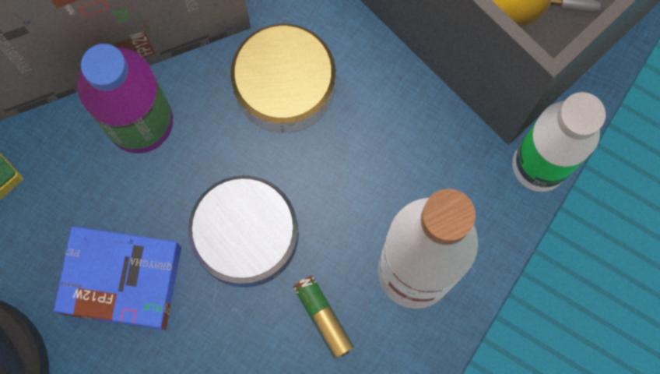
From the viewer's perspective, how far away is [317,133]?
821 mm

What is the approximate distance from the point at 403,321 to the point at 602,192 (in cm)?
90.0

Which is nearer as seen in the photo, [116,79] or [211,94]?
[116,79]

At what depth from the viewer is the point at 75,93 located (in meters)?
0.83

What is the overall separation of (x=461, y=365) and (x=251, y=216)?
0.20 meters

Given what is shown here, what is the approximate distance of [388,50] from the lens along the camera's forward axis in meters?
0.84

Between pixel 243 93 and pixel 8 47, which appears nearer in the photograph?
pixel 8 47

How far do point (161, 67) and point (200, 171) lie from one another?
9.6cm

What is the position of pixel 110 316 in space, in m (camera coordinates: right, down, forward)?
(-0.167, 0.099, 0.760)

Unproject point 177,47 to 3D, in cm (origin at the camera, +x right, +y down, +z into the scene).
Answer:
(-12.6, -11.5, 81.9)

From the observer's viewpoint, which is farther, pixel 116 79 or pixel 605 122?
pixel 605 122

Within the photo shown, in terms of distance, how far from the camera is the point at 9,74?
74.8 centimetres

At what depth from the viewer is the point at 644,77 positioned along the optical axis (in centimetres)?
164.0

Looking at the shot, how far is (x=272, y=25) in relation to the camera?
0.81 metres

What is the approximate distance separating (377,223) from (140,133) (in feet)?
0.66

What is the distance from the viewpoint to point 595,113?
677 millimetres

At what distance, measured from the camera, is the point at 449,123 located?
0.82 m
